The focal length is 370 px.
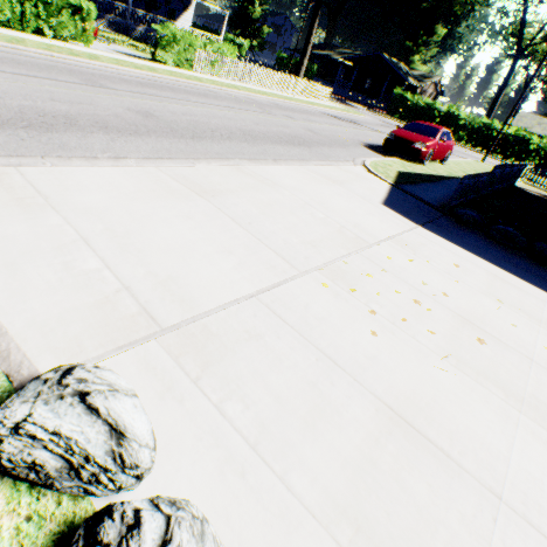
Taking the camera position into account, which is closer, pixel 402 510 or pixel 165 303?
pixel 402 510

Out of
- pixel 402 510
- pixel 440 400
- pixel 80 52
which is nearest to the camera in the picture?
pixel 402 510

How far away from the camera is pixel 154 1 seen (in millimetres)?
31949

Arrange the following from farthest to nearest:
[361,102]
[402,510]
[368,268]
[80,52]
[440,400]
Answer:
[361,102] > [80,52] > [368,268] > [440,400] > [402,510]

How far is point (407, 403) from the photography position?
11.4 ft

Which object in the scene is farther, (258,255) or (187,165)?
(187,165)

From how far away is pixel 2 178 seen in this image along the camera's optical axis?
414 cm

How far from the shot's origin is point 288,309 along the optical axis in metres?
4.02

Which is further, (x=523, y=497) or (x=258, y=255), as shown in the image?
(x=258, y=255)

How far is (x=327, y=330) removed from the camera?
13.0 feet

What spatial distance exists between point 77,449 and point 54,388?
0.34 meters

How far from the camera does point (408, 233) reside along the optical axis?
7613 mm

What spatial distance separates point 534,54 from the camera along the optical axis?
59245 mm

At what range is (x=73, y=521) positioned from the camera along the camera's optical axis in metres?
1.91

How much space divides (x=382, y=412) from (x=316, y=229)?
337cm

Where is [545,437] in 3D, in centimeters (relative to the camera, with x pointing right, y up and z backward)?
(245, -146, -374)

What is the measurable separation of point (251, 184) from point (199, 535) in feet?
19.0

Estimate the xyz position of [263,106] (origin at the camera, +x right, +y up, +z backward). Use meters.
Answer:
(-0.50, 7.89, -16.94)

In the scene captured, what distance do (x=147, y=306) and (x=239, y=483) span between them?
1612 millimetres

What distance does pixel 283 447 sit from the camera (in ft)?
8.76

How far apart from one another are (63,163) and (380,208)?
20.7ft

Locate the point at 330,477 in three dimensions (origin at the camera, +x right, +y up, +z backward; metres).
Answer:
(0.36, -1.31, -2.62)

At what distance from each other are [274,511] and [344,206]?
6123 millimetres
